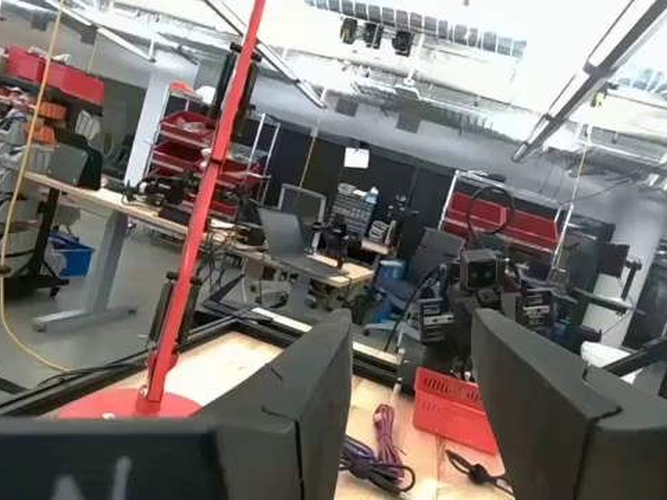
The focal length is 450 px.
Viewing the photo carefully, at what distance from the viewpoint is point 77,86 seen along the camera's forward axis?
2729 millimetres

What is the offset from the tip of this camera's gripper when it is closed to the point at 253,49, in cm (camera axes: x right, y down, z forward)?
(-9.9, -22.1, 35.1)

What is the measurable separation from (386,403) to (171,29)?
5.786 metres

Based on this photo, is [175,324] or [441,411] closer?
[175,324]

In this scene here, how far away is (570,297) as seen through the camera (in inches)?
151.16

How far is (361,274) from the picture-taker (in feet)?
8.053

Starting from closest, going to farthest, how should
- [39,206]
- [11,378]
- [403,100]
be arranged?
[11,378] → [39,206] → [403,100]

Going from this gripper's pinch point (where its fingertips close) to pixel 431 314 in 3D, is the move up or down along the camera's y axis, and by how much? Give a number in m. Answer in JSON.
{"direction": "down", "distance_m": 0.067}

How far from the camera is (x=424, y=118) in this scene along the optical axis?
16.689 feet

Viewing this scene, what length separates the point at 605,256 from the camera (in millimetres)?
3964

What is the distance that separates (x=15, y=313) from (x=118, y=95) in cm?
336.6

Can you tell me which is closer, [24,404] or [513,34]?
[24,404]

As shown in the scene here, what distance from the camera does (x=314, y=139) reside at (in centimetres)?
522.9

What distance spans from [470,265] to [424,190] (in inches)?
173.68

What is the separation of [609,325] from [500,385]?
14.603 ft

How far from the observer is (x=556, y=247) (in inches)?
178.79

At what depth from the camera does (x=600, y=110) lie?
4.139m

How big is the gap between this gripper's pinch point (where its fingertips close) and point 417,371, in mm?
620

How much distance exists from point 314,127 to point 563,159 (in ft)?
9.268

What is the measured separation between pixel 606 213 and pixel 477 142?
159.5 cm

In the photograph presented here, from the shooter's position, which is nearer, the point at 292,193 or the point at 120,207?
the point at 120,207

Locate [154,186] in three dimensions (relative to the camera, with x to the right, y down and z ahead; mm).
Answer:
(-976, -349, 2581)

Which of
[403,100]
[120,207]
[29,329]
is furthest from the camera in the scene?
[403,100]

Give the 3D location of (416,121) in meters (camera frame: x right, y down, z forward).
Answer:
(0.958, -1.474, 5.108)

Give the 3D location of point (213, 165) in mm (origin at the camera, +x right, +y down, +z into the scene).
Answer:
(-113, -80, 443)

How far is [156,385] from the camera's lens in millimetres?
426

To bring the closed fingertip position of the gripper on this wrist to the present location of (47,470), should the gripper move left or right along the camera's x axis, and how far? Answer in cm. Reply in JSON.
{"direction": "left", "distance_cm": 4.4}
